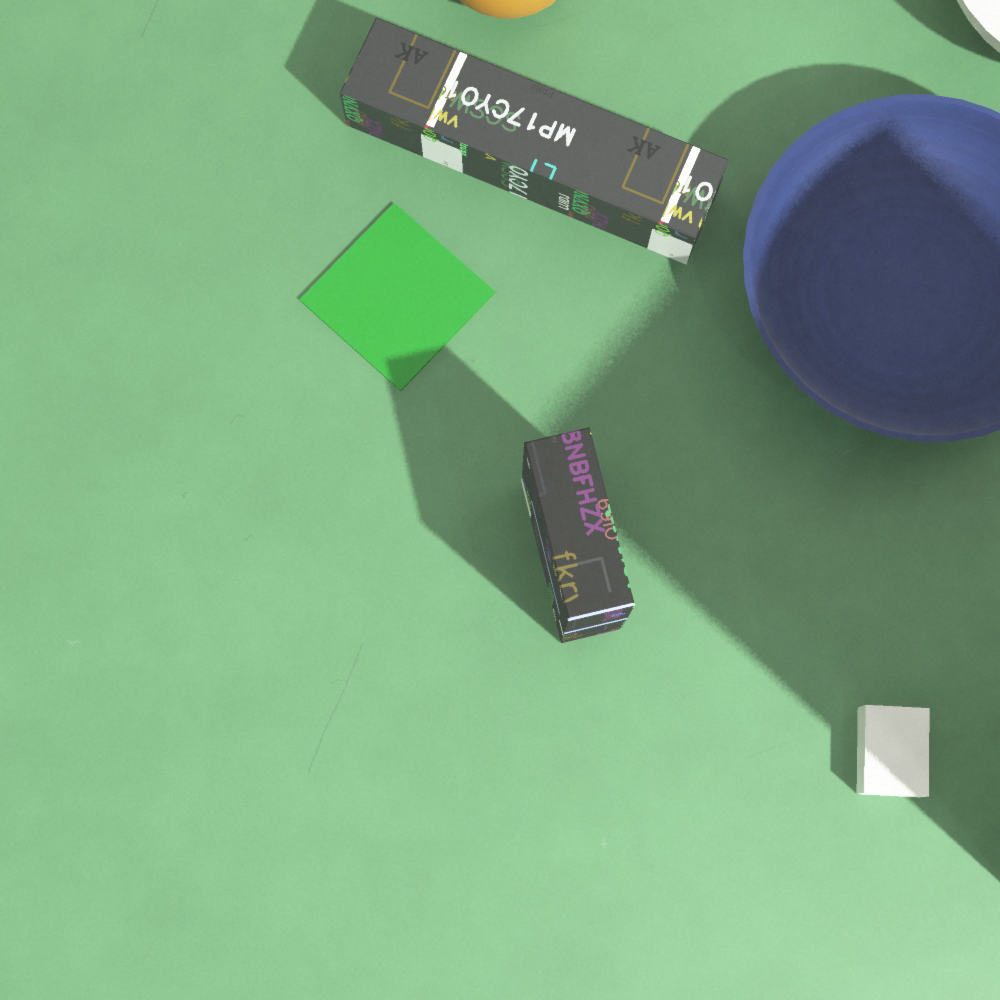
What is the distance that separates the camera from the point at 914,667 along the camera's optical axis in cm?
80.3

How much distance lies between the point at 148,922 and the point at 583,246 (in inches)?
14.67

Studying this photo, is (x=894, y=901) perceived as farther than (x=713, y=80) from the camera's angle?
No

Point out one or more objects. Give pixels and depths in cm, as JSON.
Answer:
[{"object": "bowl", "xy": [886, 266], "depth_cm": 83.6}]

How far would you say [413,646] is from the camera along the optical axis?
0.805 meters

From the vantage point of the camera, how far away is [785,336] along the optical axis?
2.658 feet

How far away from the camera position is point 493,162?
0.818 m

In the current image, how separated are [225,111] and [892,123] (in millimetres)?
320

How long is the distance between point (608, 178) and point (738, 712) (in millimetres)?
252

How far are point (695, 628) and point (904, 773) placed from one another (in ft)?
0.370

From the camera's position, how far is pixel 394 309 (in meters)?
0.834

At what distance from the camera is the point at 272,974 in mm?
777

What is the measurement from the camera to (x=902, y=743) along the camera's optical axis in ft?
2.558

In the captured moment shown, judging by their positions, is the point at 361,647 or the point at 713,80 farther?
the point at 713,80

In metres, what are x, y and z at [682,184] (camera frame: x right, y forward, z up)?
(0.084, 0.807, 0.145)

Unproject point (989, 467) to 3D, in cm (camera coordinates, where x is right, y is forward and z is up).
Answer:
(23.0, 82.1, 1.5)

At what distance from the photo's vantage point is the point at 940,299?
32.79 inches
